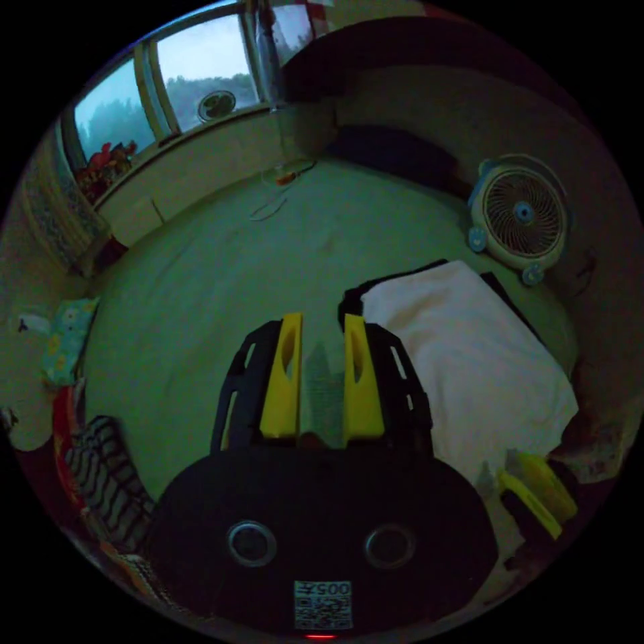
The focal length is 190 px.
Please tell me the depth of point (333,198) as seen from the camera. Roughly is fine.
728 millimetres

Please tell me the depth of point (259,283) as seen from the camera. Roughly is fine.
525 millimetres

Please tell me the depth of point (257,265) as seen from the camera. Roughly is fine.
565 millimetres

Please tell me the depth of point (316,344) as seen from the camera. Roughly is fine.
415 millimetres

Please tell me the depth of point (375,170) as seen from the camera. Roughly is fine.
892 millimetres

